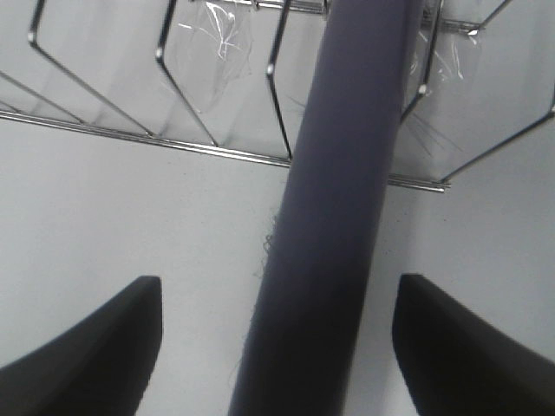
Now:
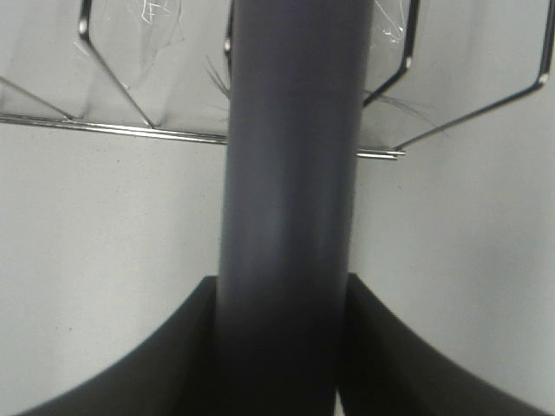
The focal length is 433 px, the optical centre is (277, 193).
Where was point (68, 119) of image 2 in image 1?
[149, 135]
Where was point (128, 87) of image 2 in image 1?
[200, 112]
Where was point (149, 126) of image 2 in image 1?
[214, 145]
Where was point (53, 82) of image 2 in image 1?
[141, 105]
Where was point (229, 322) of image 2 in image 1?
moved
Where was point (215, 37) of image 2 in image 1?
[278, 72]
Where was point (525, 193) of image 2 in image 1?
out of view
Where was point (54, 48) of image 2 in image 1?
[145, 76]
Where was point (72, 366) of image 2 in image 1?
hidden
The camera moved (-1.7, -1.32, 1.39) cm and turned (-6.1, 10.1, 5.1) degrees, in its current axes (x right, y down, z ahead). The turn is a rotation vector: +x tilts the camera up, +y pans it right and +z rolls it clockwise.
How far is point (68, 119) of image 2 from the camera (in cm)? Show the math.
In image 1: (149, 135)
Lens distortion: small
Without the rotation = (149, 135) rotated by (6.1, -10.1, -5.1) degrees = (49, 97)
Parallax in y = 97 − 119 = -22 px
Pixels from centre = 97 − 193 = -96 px
Depth = (focal length × move down − pixels from centre × move ahead) / parallax = (433 × (-1.32) − (-96) × 1.39) / (-22) = (-571.56 − (-133.44)) / (-22) = -438.12 / (-22) = 19.9 cm
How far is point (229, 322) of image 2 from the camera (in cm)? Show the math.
In image 1: it moved, so can't triangulate
Depth ≈ 10.6 cm
